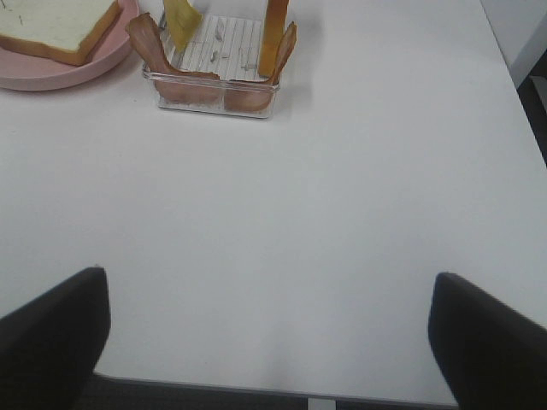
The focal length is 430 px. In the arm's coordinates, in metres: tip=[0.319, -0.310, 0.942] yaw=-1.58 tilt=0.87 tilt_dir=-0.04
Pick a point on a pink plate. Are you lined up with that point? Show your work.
Pink plate: pixel (27, 73)
Where the gripper would land if lowered straight down: (257, 375)
Gap right in the image ≈ -0.241 m
Gap up in the image ≈ 0.294 m
Image right, in the arm's axes = (cos(yaw), sin(yaw)) = (cos(-1.58), sin(-1.58)) = (-0.009, -1.000)
Image up, in the arm's axes = (-sin(yaw), cos(yaw)) = (1.000, -0.009)
Move = gap right × image right + gap up × image up = -0.241 × (-0.009, -1.000) + 0.294 × (1.000, -0.009) = (0.296, 0.238) m
New position = tip + move = (0.319, -0.310) + (0.296, 0.238) = (0.615, -0.072) m
Length of the move = √(0.296² + 0.238²) = 0.380 m
Lined up (within 0.02 m)? 0.380 ≥ 0.02, so no
